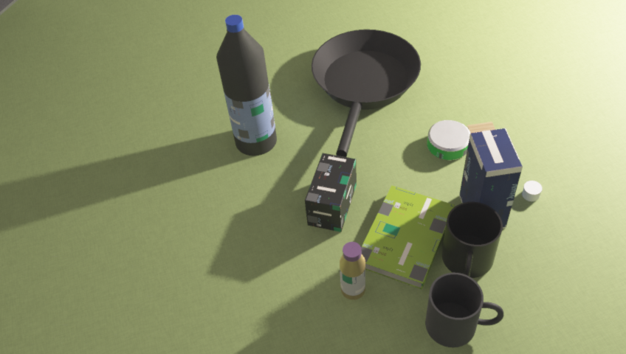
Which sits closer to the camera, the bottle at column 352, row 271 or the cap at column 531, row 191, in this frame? the bottle
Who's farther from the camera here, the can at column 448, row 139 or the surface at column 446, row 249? the can at column 448, row 139
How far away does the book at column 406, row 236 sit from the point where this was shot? 1.22 m
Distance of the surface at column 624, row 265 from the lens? 1.18 m
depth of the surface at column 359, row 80 1.51 m
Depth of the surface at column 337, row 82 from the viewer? 1.51 m
